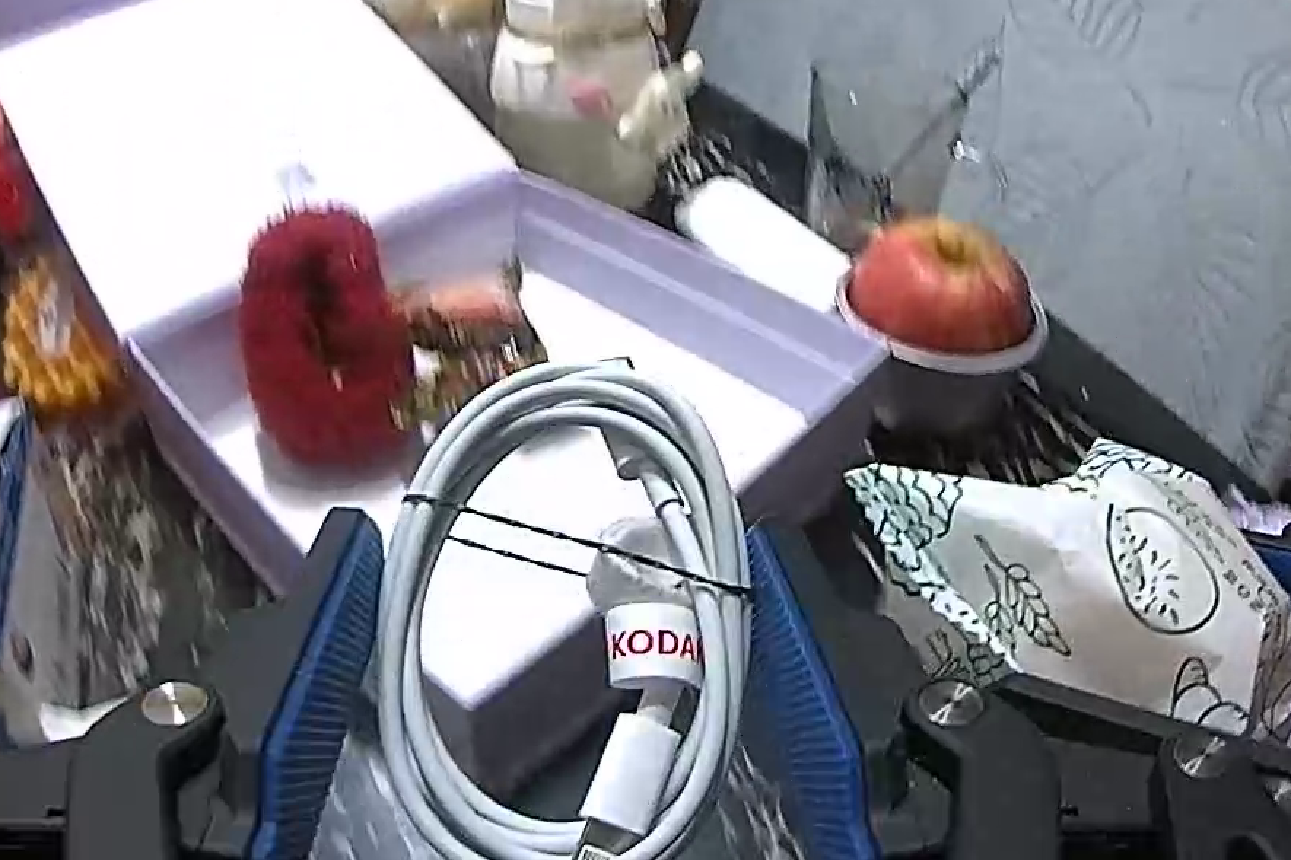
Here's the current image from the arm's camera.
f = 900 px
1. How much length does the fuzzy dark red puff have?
103 mm
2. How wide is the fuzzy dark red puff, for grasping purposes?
65 mm
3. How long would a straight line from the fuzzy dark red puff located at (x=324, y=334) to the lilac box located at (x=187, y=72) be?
193 mm
